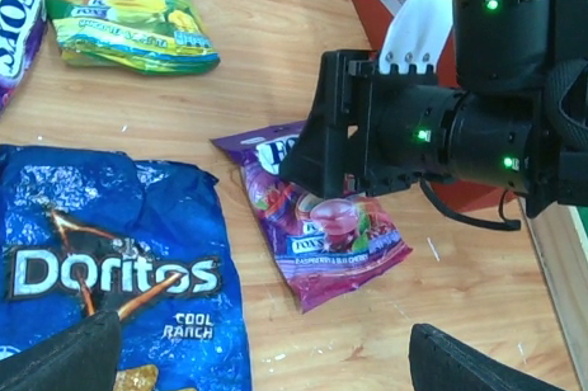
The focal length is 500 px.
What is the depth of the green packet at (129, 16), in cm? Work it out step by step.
True span ~ 12.1 cm
Edges: (48, 16), (198, 16)
Apparent span = 198 - 48 = 150 px
Distance from the camera = focal length * true span / apparent span = 500 * 12.1 / 150 = 40.3 cm
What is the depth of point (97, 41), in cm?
37.3
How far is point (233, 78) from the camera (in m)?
0.463
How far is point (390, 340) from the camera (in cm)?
44.6
